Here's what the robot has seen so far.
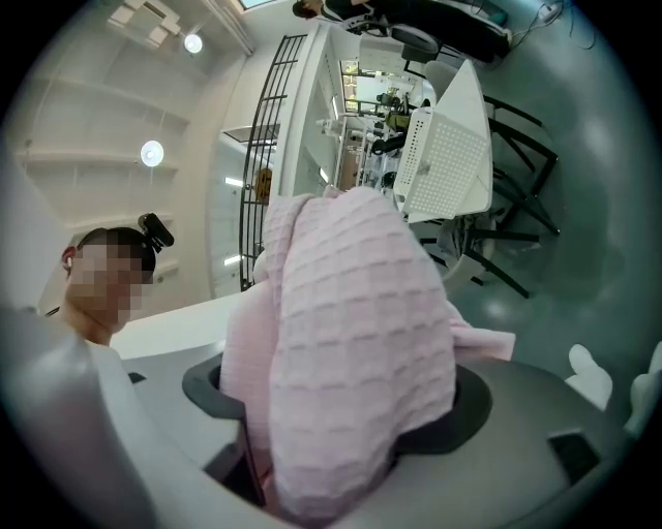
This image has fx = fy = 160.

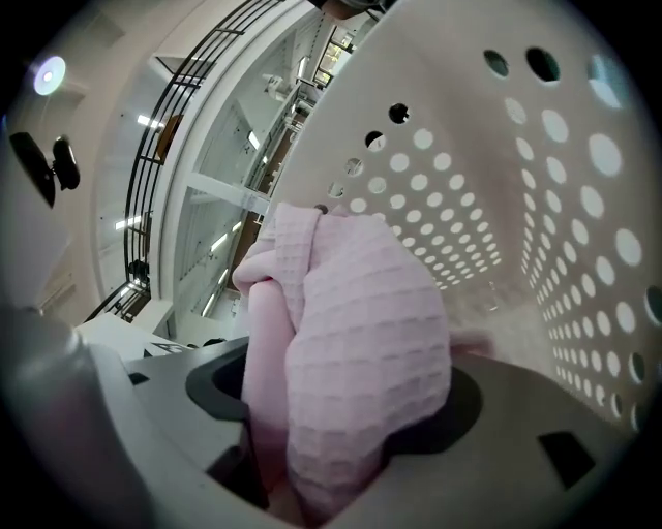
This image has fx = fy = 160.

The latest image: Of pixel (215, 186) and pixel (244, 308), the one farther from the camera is pixel (215, 186).
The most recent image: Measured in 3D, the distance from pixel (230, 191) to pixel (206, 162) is 0.93 m.
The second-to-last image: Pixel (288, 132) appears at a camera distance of 2.57 m.
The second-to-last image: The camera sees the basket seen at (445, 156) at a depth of 0.35 m.
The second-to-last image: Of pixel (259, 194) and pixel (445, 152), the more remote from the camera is pixel (259, 194).
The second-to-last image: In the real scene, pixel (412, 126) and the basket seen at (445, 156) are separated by 0.28 m, point to point.
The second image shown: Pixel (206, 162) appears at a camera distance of 2.00 m.
